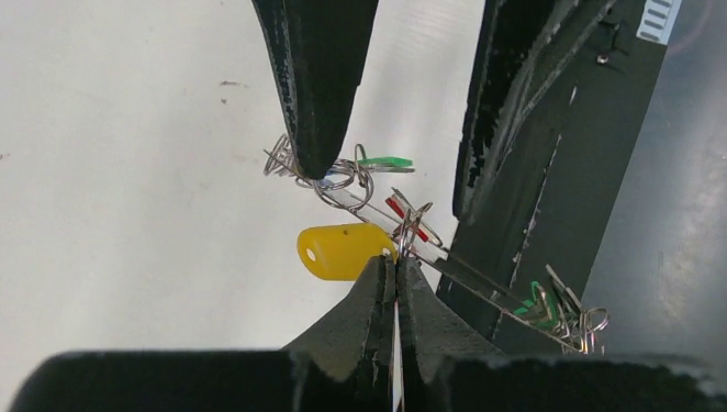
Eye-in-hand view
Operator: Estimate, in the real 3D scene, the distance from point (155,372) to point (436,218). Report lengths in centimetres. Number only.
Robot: 38.3
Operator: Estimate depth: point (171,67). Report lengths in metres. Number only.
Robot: 0.417
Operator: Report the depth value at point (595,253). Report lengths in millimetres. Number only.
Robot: 401
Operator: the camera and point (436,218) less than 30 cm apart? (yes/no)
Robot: no
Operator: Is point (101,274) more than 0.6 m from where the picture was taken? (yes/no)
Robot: no
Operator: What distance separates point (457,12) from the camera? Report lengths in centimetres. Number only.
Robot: 39.8
